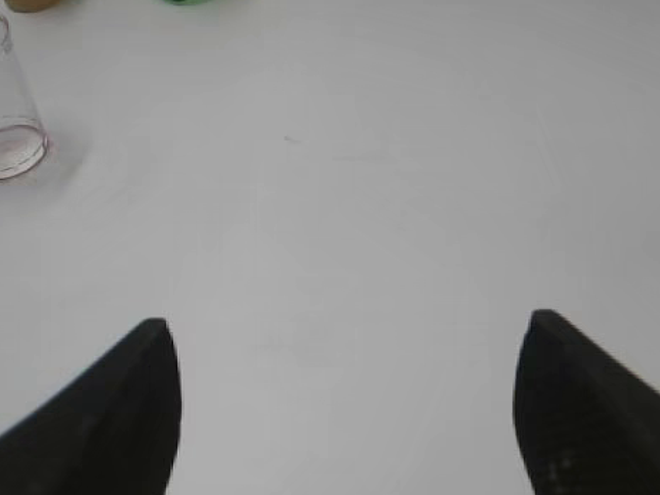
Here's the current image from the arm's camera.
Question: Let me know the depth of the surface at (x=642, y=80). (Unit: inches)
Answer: about 19.4 inches

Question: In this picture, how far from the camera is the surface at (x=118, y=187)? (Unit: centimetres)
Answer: about 45.5 centimetres

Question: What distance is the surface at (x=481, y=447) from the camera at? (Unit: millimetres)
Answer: about 337 millimetres

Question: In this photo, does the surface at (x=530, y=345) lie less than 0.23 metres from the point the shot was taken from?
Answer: yes

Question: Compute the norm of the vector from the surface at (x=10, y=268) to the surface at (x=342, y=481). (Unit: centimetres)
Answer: about 23.2 centimetres

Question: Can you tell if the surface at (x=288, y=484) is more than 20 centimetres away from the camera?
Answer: yes

